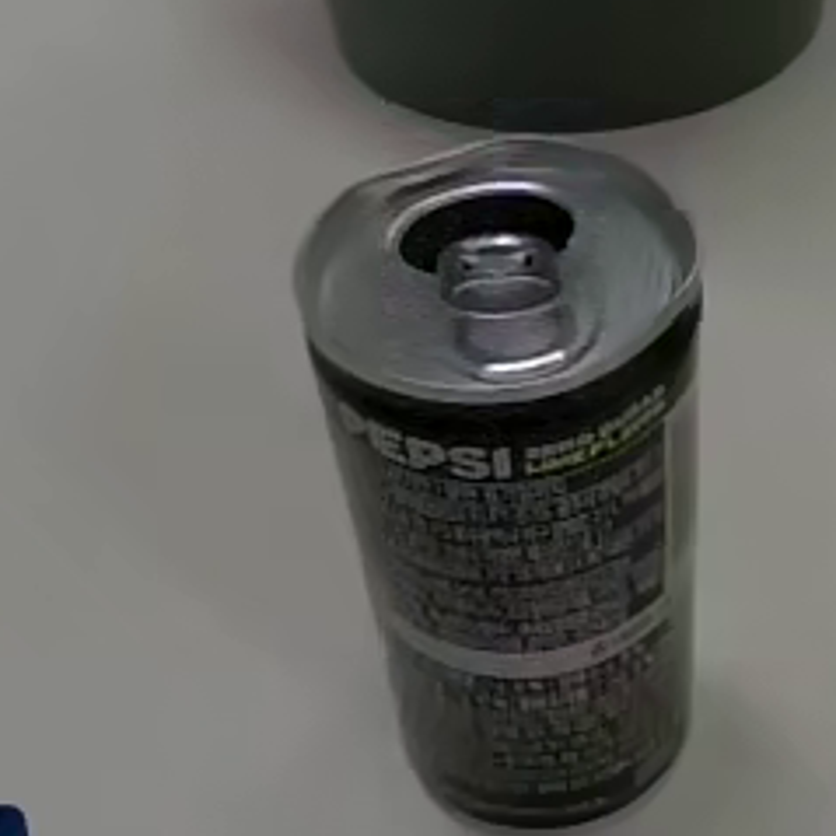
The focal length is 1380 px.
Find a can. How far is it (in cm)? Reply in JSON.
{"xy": [505, 470], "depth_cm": 16.5}
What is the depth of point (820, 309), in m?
0.323
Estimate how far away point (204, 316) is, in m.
0.333
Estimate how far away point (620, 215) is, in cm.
18.0
